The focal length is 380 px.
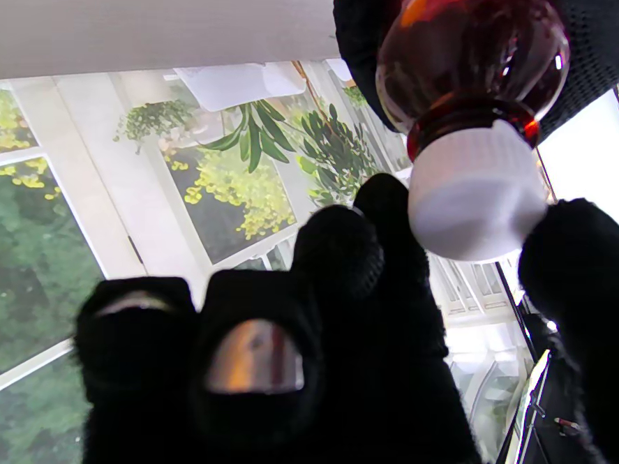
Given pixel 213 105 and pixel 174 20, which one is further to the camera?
pixel 213 105

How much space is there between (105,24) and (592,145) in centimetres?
391.4

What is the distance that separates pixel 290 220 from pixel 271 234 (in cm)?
5.5

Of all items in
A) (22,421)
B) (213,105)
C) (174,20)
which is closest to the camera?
(22,421)

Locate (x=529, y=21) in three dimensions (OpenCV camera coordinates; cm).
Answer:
(5.5, -5.2, 9.5)

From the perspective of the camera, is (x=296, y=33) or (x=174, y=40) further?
(x=296, y=33)

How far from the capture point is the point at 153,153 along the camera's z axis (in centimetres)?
51.8

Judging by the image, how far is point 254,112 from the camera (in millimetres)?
673

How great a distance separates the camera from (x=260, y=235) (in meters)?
0.631

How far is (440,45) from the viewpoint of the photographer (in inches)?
3.92

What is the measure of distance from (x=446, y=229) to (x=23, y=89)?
0.513 meters

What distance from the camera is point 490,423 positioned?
1.142 m

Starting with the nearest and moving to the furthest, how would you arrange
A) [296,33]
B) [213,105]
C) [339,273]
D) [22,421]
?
[339,273] < [22,421] < [213,105] < [296,33]

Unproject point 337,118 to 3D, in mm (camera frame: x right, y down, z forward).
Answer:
(66, -267, 899)

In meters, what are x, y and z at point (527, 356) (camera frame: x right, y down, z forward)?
(0.793, 0.455, 1.382)

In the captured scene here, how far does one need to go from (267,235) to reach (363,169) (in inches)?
14.89

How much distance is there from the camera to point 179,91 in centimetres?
56.3

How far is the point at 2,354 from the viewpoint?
0.372 m

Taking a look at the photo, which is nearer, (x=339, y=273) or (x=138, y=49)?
(x=339, y=273)

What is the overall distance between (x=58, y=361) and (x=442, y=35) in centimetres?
47.1

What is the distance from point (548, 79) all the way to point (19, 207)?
481mm

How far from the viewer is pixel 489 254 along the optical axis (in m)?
0.088

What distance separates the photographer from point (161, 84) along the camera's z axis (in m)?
0.544
